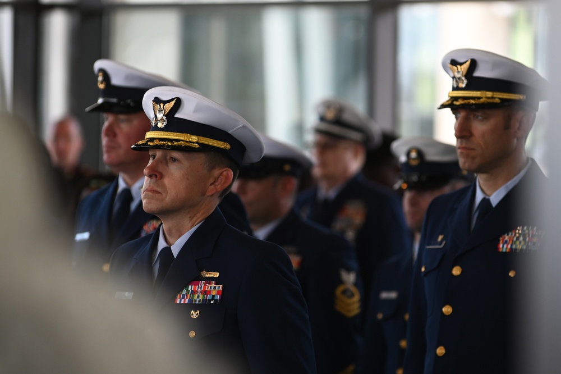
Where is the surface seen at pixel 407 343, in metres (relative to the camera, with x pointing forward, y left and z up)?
(5.32, -0.42, -0.52)

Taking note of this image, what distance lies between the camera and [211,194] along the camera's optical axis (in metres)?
4.29

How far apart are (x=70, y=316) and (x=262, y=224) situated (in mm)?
4733

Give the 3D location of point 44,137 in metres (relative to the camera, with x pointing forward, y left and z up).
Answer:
(14.25, 2.08, 0.43)

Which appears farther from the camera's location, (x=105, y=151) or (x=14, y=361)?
(x=105, y=151)

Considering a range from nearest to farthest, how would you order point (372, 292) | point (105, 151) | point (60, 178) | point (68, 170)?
1. point (105, 151)
2. point (372, 292)
3. point (60, 178)
4. point (68, 170)

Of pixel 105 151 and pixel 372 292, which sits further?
pixel 372 292

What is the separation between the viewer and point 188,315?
3979 millimetres

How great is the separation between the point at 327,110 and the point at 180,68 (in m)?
4.54

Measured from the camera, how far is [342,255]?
22.6 ft

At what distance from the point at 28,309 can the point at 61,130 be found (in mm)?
10362

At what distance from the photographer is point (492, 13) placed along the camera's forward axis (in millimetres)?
13125

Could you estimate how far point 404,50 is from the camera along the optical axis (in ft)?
44.5

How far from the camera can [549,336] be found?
7.47 feet

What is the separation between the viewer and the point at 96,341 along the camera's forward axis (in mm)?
2627

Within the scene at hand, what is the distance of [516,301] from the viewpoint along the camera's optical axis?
4566 mm

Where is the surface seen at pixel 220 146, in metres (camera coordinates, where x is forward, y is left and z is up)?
(4.30, 0.16, 0.11)

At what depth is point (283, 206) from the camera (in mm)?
7207

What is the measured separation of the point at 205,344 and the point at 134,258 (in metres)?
0.59

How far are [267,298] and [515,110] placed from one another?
129 centimetres

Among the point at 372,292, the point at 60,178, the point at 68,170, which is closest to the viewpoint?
the point at 372,292

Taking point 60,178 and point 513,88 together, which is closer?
point 513,88

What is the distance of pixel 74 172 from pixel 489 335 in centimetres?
771
